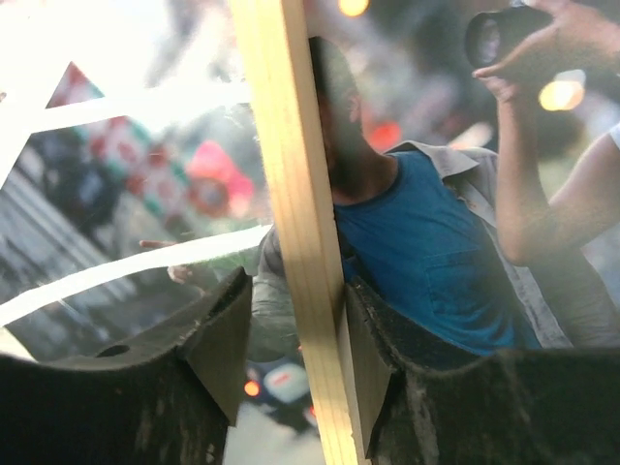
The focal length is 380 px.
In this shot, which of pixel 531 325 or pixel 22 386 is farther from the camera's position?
pixel 531 325

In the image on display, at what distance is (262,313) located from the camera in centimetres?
16.7

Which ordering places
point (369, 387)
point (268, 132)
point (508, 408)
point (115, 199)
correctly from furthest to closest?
1. point (115, 199)
2. point (268, 132)
3. point (369, 387)
4. point (508, 408)

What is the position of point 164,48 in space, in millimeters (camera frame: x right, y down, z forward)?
(-53, -67, 135)

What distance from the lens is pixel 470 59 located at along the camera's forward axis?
112 millimetres

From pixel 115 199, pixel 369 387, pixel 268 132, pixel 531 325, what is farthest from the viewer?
pixel 115 199

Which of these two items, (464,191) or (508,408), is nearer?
(508,408)

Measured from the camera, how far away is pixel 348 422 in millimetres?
153

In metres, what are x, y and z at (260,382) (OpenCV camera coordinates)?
(-0.026, 0.071, 0.184)

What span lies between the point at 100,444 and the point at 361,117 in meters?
0.110

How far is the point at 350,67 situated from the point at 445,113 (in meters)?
0.033

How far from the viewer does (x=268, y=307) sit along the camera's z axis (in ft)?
0.542

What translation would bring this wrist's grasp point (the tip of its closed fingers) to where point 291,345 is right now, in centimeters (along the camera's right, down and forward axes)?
(-0.4, 3.0, 2.1)

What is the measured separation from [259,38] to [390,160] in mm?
56

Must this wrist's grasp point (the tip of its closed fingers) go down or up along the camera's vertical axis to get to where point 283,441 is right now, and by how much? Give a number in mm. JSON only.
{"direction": "down", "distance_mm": 87}

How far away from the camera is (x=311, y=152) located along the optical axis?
4.72 inches

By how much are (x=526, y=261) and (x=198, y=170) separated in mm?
125

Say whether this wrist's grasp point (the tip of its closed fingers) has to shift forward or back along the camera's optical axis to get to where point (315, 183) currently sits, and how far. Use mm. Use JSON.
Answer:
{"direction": "back", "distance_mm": 28}

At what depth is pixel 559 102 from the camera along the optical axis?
0.359ft

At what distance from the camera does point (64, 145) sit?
0.162 m

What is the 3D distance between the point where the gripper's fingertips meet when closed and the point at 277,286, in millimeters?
14

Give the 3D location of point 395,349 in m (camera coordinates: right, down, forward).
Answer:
(0.017, 0.023, 0.078)

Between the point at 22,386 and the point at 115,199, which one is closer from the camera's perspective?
the point at 22,386

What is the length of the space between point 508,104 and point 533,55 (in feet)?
0.046

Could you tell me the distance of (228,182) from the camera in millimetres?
148

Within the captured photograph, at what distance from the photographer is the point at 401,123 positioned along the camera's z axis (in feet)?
0.404

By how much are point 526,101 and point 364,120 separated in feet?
0.159
